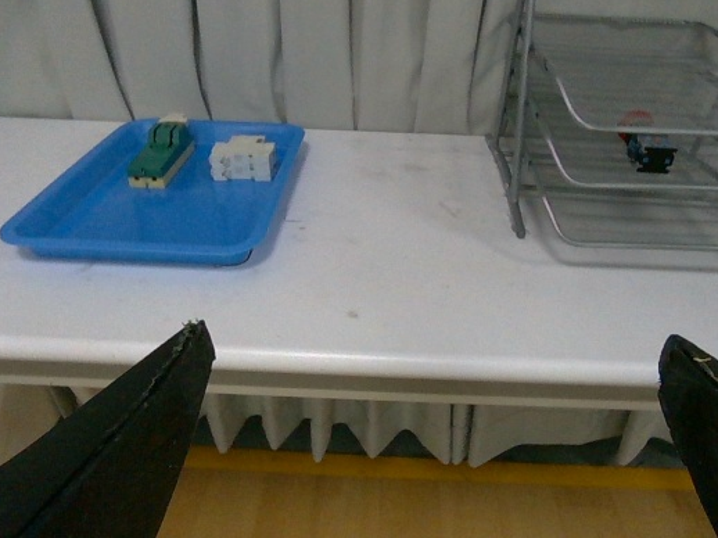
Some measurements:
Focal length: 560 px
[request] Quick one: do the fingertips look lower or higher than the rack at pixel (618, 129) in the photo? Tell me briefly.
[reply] In the photo, the fingertips appear lower than the rack at pixel (618, 129).
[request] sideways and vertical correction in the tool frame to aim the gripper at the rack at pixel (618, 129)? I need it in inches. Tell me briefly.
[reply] Shift 7.8 inches right and 4.1 inches down.
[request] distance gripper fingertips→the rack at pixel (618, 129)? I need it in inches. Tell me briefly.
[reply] Estimated at 16.8 inches.
